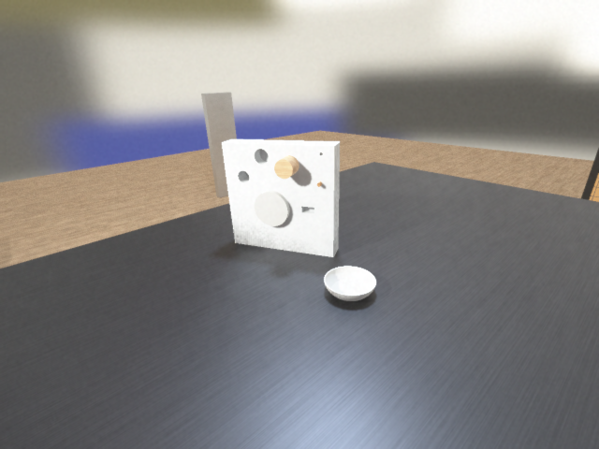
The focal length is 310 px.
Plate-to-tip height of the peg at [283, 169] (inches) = 0.9
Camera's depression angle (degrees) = 24
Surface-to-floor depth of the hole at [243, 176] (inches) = 0.9
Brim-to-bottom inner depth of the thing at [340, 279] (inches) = 0.5
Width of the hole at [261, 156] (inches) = 0.8
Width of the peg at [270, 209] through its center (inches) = 2.0
